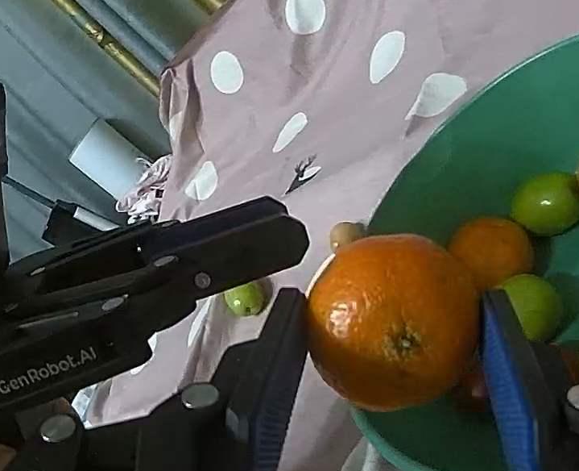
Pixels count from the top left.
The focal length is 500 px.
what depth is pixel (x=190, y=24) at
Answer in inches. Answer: 46.8 inches
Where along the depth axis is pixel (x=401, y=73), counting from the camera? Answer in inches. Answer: 20.3 inches
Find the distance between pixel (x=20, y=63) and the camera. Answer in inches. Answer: 56.1 inches
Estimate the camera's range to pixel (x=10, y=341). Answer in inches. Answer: 4.7 inches
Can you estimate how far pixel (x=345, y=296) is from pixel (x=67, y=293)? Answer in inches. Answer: 3.7 inches
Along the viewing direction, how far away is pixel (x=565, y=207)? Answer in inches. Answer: 8.6 inches
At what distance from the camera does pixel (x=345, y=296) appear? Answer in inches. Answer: 4.3 inches
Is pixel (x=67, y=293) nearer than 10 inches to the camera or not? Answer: yep
